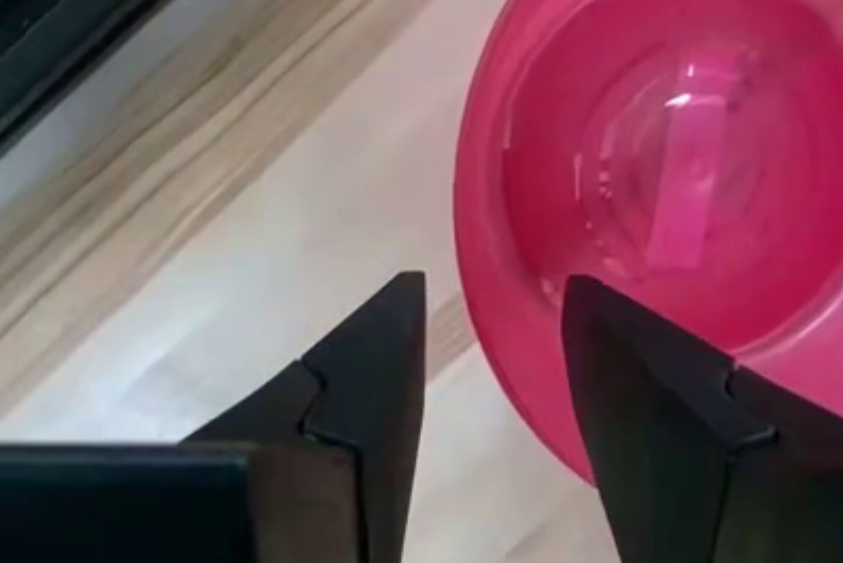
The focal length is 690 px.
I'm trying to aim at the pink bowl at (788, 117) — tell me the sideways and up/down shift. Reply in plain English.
Needs 2.6 in to the right and 0.8 in up to point at the pink bowl.
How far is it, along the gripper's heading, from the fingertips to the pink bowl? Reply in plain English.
2.0 in along the approach axis.
